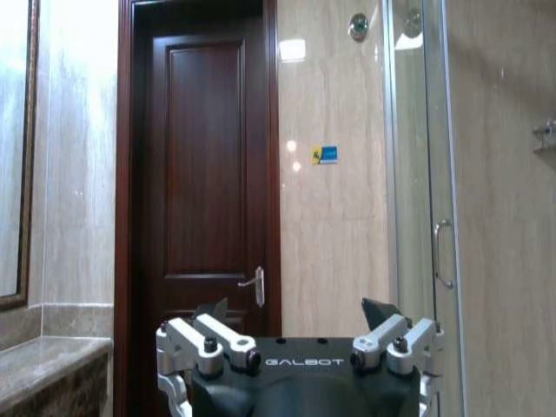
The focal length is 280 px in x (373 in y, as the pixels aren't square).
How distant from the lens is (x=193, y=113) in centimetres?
152.0

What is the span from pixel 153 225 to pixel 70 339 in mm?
546

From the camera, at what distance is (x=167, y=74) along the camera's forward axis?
5.055 ft

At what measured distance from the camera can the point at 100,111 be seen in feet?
4.777

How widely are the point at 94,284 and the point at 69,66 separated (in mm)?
885

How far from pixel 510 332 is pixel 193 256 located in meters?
1.509

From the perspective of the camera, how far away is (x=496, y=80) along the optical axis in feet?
4.309

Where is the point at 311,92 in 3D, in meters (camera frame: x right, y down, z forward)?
(0.151, -0.451, 1.394)

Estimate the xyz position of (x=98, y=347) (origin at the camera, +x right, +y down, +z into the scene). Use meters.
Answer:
(-0.830, 0.460, 1.259)

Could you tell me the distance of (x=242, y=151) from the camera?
1.489 m

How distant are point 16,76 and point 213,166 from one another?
92.9cm

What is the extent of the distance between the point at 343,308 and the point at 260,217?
53.3cm

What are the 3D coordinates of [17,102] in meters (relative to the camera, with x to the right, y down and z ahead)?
(-1.217, -0.384, 1.285)

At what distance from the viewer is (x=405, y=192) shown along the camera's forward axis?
1274 mm

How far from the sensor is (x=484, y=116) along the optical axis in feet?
4.279

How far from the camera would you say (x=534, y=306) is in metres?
1.228

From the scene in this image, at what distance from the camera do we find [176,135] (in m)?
1.517

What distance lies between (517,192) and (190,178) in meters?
1.584
